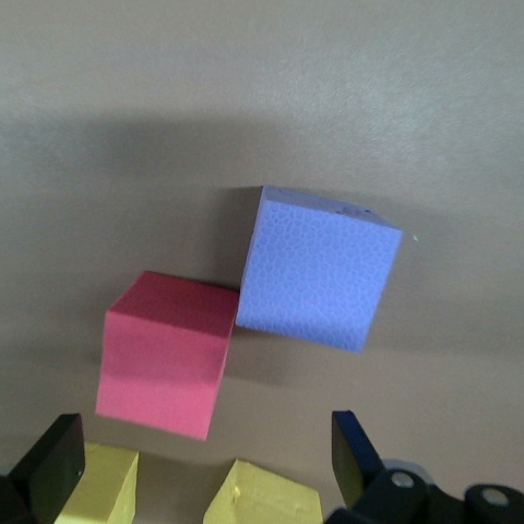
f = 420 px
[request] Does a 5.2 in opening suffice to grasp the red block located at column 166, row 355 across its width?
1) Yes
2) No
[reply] 1) Yes
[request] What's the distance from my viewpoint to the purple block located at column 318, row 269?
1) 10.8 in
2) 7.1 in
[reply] 2) 7.1 in
